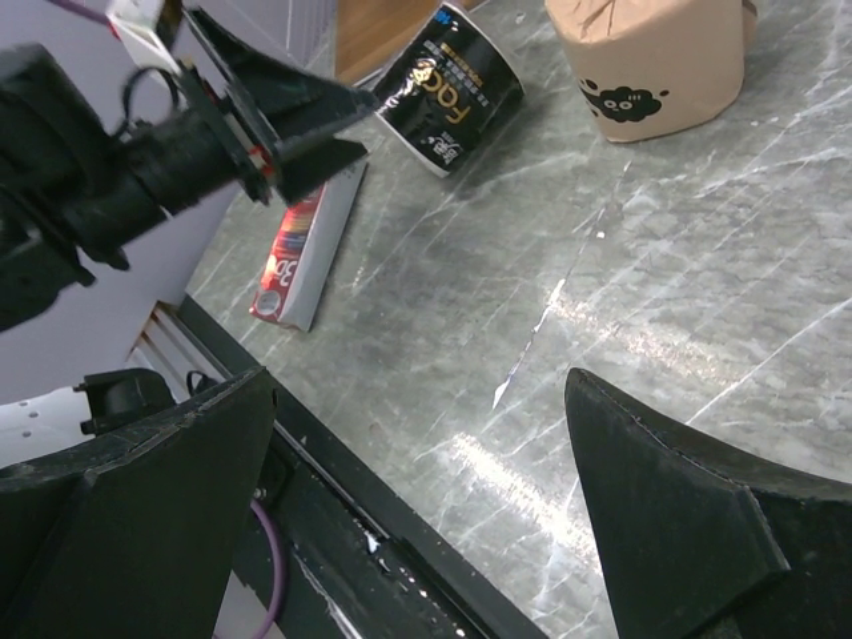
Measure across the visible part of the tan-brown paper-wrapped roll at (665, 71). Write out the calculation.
Actual size ≈ 11.5 cm
Edge pixels: (573, 71), (743, 71)
Size in the image = 743 − 573 = 170 px
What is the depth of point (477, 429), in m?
0.399
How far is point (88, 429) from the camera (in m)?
0.413
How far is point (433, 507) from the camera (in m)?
0.401
